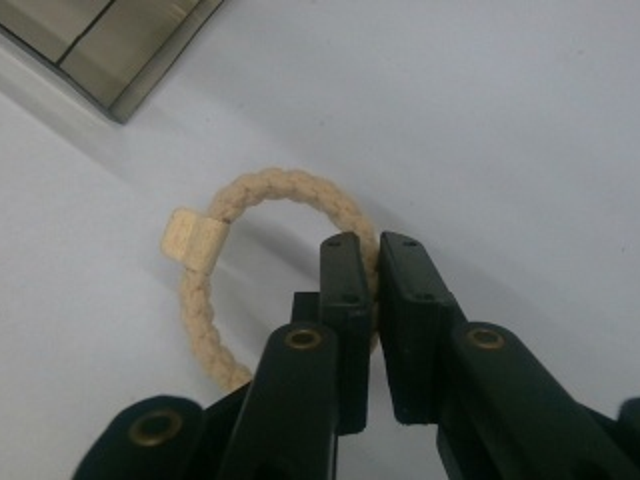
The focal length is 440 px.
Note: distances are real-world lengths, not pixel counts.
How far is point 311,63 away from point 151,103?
55 millimetres

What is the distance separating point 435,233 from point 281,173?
6.5cm

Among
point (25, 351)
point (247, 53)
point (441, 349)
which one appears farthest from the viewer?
point (247, 53)

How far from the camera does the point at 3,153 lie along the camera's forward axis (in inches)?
5.49

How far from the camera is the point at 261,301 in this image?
13.2 cm

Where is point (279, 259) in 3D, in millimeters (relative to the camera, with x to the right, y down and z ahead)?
(-13, 6, 135)

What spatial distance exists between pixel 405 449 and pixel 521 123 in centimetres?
11.1

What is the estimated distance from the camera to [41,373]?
4.96 inches

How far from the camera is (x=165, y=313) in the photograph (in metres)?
0.131

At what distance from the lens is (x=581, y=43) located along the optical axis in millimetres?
154

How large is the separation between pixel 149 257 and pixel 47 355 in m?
0.040

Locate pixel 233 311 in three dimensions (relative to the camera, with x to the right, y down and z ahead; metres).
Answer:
(-0.026, 0.021, 0.131)

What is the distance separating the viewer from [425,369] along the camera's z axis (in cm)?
7.2

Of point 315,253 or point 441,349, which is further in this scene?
point 315,253

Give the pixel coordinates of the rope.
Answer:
(285,181)

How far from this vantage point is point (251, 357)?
0.414 ft

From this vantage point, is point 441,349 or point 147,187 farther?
point 147,187

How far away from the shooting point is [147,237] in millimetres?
135
